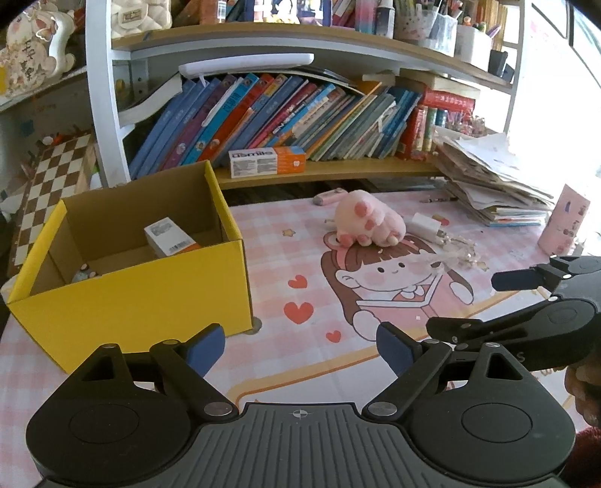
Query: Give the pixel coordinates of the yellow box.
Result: (150,293)
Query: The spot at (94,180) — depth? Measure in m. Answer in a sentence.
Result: I'd say 0.422 meters.
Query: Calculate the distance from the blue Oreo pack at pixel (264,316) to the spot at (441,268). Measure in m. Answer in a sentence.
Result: No blue Oreo pack in view, so I can't say.
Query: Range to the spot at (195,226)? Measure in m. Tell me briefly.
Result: Close to 0.417 meters.
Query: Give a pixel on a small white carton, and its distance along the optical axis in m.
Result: (169,240), 0.324 meters
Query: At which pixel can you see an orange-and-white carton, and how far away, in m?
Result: (266,161), 0.506 meters
